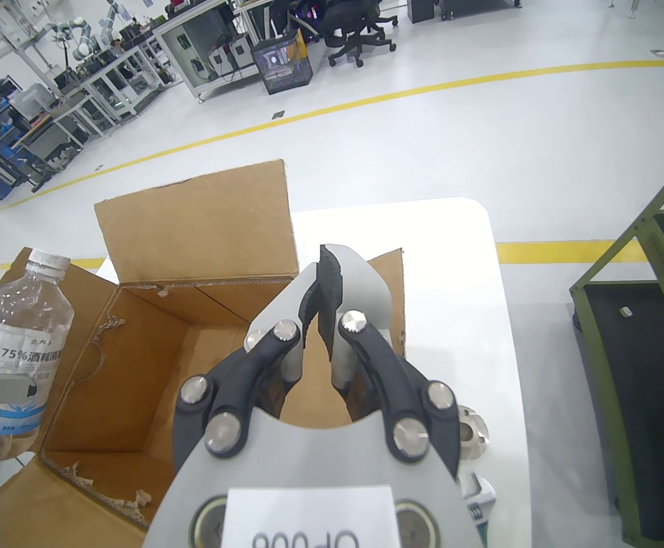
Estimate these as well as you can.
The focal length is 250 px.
Say the depth of pixel (113, 448). I need it in cm. Answer in JSON. Answer: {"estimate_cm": 34}
Where along the depth axis is pixel (468, 427), counting from the camera? I need it in cm. Answer in JSON. Answer: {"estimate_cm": 26}
depth from camera for pixel (167, 167)
I need it in cm. Answer in JSON. Answer: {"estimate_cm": 241}
In this photo, does pixel (276, 96) lie less than 600 cm from the point the shot was taken from? Answer in JSON. Answer: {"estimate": true}
Measure pixel (276, 96) to pixel (167, 167), straight line. I need it in cm. Answer in JSON. Answer: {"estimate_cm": 131}
distance from camera to pixel (341, 289)? I need it in cm. Answer in JSON. Answer: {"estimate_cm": 10}
Checking: how far is pixel (341, 289) from pixel (81, 21)? I need it in cm. Answer in JSON. Answer: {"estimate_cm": 595}
